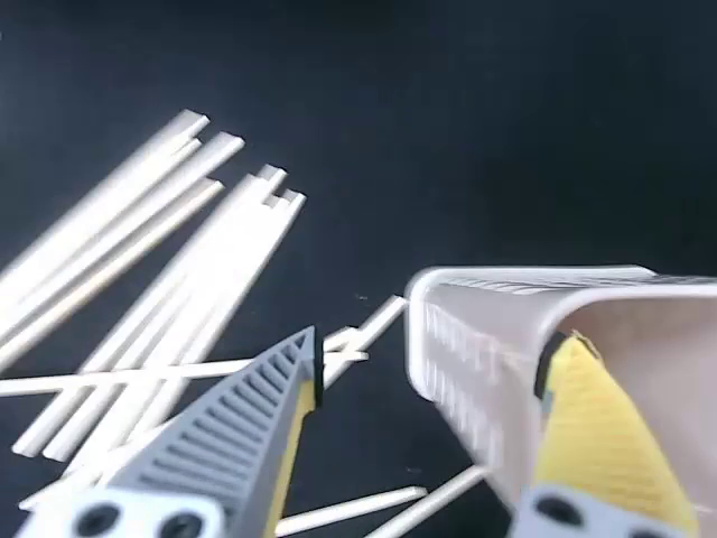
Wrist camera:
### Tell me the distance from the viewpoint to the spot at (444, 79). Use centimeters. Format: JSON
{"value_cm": 24}

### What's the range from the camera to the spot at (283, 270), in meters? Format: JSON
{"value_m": 0.25}

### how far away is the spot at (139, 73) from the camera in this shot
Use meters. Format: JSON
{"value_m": 0.23}

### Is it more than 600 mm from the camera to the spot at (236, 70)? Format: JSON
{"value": false}

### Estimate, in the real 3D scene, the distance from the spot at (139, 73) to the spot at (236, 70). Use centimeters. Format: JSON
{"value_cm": 4}

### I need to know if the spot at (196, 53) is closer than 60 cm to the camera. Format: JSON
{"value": true}

